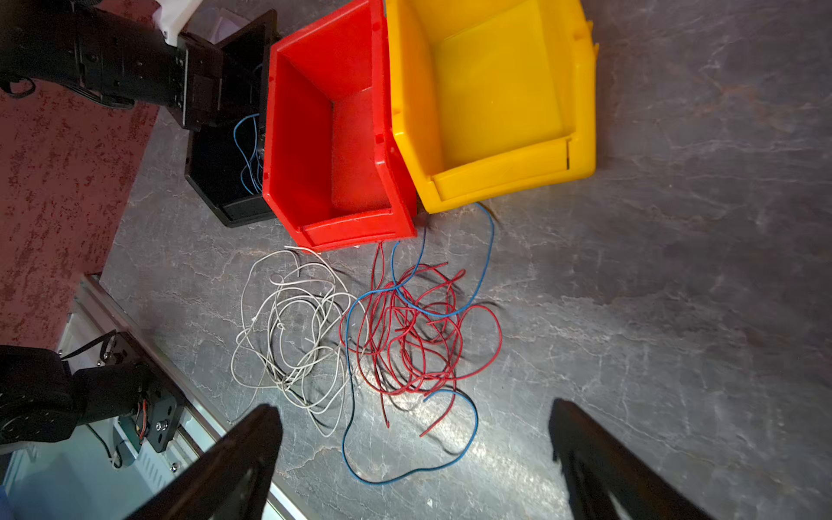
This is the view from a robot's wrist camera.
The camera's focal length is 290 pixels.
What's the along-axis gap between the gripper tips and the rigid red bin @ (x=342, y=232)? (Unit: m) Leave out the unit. 0.178
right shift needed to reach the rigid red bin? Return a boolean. False
